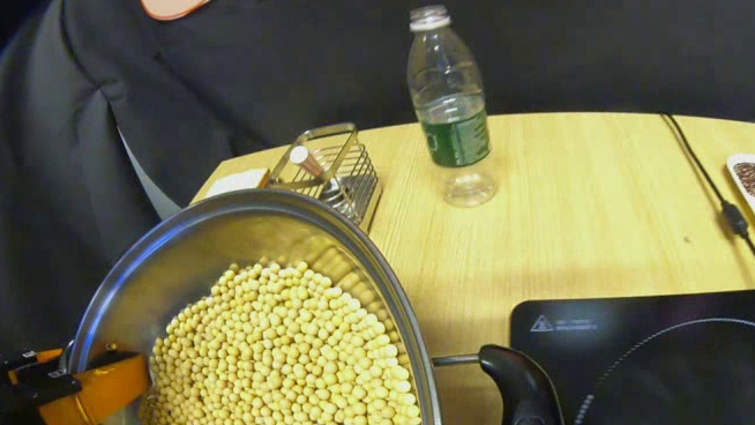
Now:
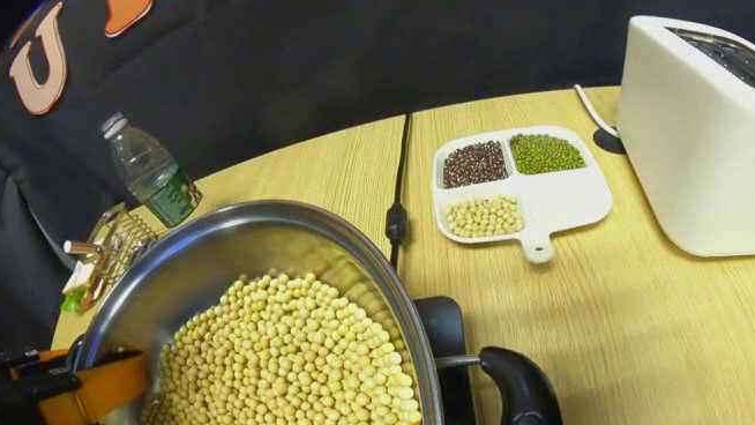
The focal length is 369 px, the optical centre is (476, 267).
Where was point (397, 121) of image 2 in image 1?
[656, 119]
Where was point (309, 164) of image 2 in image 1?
[577, 139]
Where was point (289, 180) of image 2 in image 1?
[562, 150]
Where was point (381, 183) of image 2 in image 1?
[680, 177]
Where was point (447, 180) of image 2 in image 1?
[746, 190]
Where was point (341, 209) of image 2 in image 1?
[659, 194]
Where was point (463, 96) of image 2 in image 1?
[690, 109]
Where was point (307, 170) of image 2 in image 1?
[579, 144]
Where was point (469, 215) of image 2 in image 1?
out of view
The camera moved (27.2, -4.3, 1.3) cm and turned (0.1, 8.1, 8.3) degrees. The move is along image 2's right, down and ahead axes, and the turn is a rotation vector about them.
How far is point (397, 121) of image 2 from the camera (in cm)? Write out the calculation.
In image 1: (656, 119)
Lens distortion: too large to triangulate
Depth by eye ≈ 46.3 cm
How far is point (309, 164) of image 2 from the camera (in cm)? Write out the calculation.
In image 1: (577, 139)
Lens distortion: too large to triangulate
Depth by eye ≈ 43.3 cm
